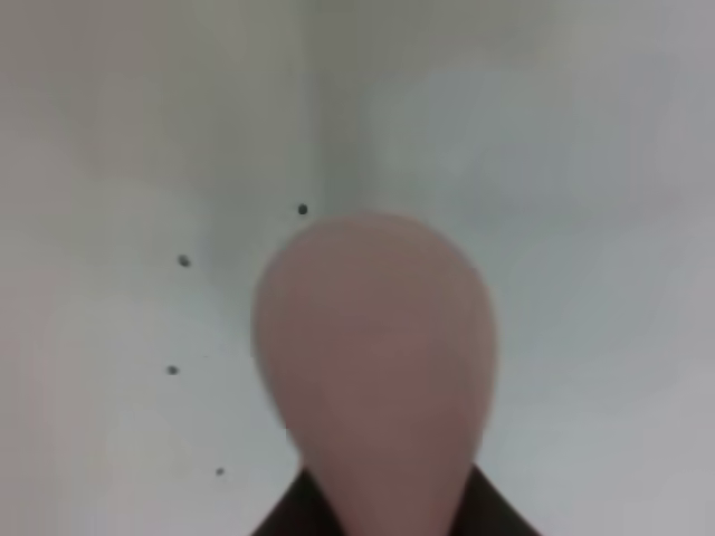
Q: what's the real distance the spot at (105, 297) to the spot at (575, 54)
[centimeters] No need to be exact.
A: 13
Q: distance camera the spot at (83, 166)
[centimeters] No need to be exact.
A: 16
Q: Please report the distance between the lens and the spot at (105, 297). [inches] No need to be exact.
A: 7
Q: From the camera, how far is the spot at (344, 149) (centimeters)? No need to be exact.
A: 16
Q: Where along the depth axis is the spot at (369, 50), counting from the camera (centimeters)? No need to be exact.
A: 15
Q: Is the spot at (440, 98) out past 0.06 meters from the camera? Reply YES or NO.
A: YES
